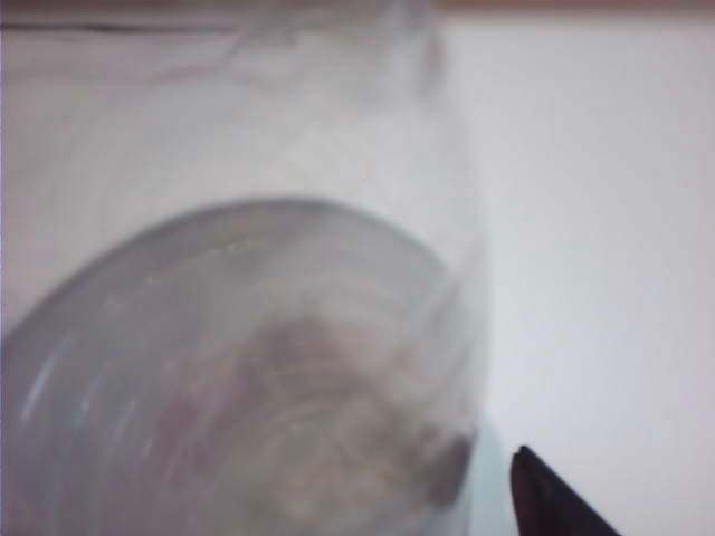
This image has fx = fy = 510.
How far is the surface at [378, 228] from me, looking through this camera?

26.1 centimeters.

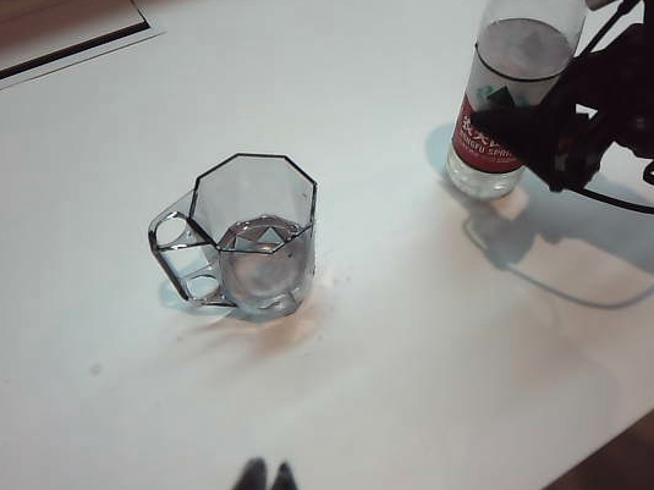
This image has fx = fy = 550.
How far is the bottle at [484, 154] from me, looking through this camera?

42.9 centimeters.

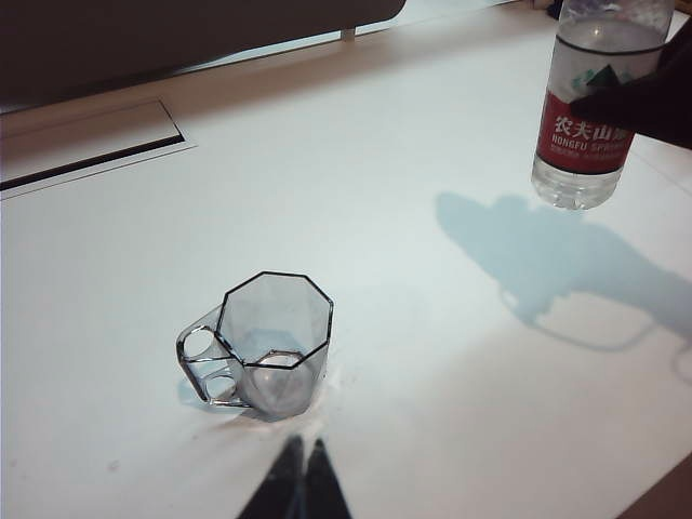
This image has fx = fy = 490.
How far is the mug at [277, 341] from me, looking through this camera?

42.2 centimeters.

